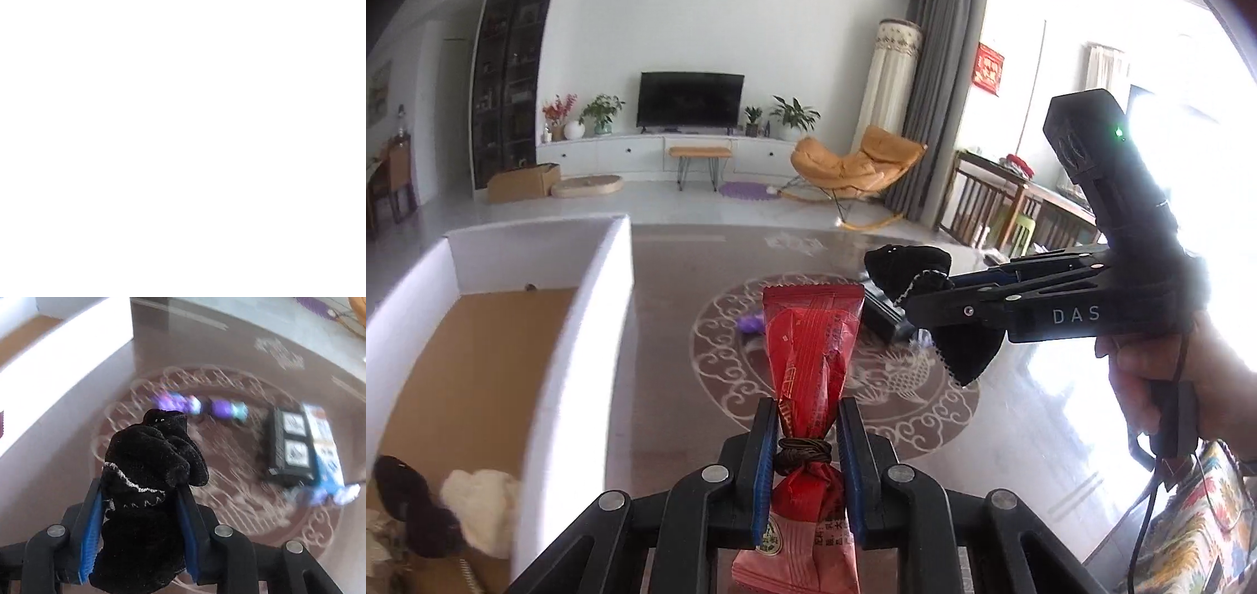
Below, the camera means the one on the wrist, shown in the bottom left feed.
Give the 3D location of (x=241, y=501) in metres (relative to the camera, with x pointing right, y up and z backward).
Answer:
(0.070, -0.066, -0.275)

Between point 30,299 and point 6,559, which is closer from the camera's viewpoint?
point 6,559

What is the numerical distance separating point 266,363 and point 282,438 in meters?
0.20

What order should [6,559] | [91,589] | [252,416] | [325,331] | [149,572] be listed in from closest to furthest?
[6,559] → [149,572] → [91,589] → [252,416] → [325,331]

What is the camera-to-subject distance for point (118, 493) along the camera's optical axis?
0.327 feet

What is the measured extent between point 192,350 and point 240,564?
40.8 centimetres

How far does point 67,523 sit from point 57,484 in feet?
0.70

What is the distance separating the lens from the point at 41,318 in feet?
1.53

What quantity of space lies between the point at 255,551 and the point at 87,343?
14.43 inches

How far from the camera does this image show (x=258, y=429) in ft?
1.09

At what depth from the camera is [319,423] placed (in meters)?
0.31

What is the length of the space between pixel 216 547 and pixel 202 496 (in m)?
0.20

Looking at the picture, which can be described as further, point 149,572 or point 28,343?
point 28,343

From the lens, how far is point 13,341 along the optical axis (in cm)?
41.1

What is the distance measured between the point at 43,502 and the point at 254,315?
1.80 meters

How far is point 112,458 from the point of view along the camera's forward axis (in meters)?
0.11

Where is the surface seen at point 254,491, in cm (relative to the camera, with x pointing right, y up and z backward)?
(8.8, -5.6, -28.2)

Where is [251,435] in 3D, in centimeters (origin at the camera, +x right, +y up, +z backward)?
(9.5, 1.2, -32.4)

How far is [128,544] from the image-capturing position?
0.313 ft

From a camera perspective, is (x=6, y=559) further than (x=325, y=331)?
No

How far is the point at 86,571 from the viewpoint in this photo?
65 millimetres

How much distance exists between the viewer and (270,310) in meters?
1.63

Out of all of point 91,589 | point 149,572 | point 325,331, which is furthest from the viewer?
point 325,331
